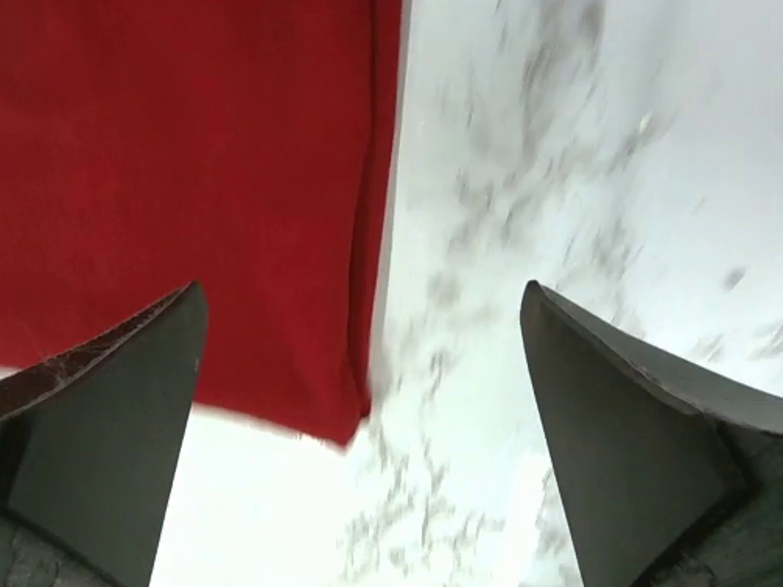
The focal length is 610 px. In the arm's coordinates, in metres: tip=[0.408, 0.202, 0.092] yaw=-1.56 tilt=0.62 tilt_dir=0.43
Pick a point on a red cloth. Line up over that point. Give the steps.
Red cloth: pixel (139, 55)
Where the gripper would land: (422, 210)
Offset right in the image ~ -0.104 m
Offset up in the image ~ 0.055 m
Image right, in the arm's axes = (cos(yaw), sin(yaw)) = (cos(-1.56), sin(-1.56)) = (0.011, -1.000)
Image up, in the arm's axes = (-sin(yaw), cos(yaw)) = (1.000, 0.011)
Move = offset right * image right + offset up * image up = -0.104 * (0.011, -1.000) + 0.055 * (1.000, 0.011) = (0.054, 0.105) m
Target = tip + move = (0.408, 0.202) + (0.054, 0.105) = (0.462, 0.307) m
Length of the move = sqrt(0.054**2 + 0.105**2) = 0.118 m
Lined up to begin with (within 0.02 m)? 0.118 >= 0.02, so no
